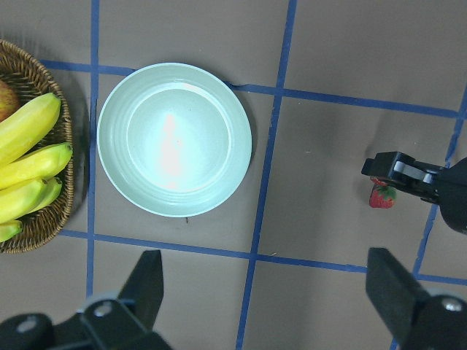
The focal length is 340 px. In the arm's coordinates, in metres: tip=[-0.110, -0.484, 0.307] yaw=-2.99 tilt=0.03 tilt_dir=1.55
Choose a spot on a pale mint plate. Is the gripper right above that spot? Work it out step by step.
Pale mint plate: pixel (174, 133)
Going straight down, the gripper lands at: (253, 150)
Gap right in the image ~ -0.104 m
Gap up in the image ~ 0.026 m
Image right, in the arm's axes = (cos(yaw), sin(yaw)) = (cos(-2.99), sin(-2.99)) = (-0.989, -0.151)
Image up, in the arm's axes = (-sin(yaw), cos(yaw)) = (0.151, -0.989)
Move = gap right * image right + gap up * image up = -0.104 * (-0.989, -0.151) + 0.026 * (0.151, -0.989) = (0.107, -0.010) m
New position = tip + move = (-0.110, -0.484) + (0.107, -0.010) = (-0.003, -0.494) m
Length of the move = sqrt(0.107**2 + (-0.010)**2) = 0.107 m
Lined up (within 0.02 m)? 0.107 >= 0.02, so no
